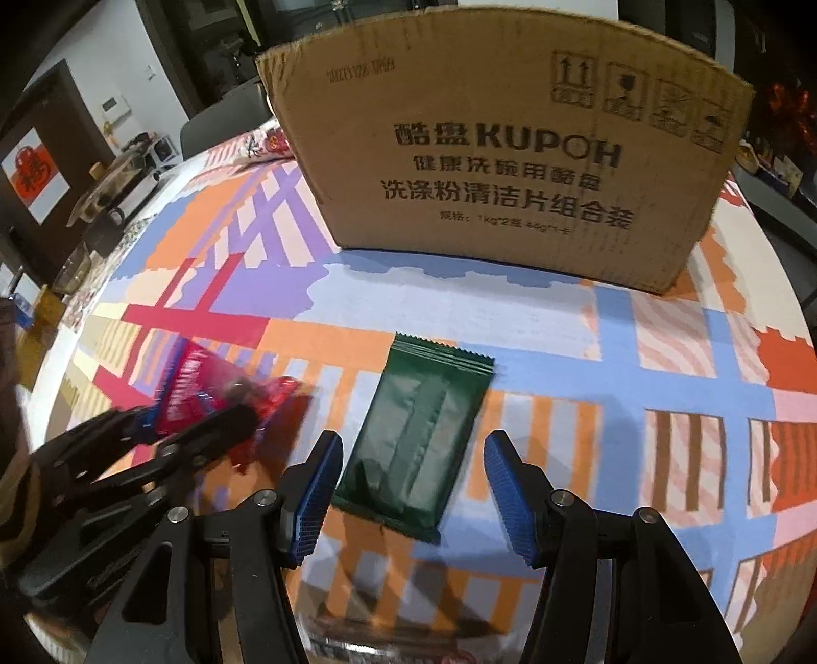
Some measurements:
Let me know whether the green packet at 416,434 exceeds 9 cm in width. nope
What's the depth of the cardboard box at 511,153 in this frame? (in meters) 0.117 m
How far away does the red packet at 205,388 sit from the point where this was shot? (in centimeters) 12.8 cm
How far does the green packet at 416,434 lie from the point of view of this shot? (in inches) 5.4 in
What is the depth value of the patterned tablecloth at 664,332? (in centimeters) 14.6 cm
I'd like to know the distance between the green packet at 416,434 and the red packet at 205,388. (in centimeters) 10.4 cm
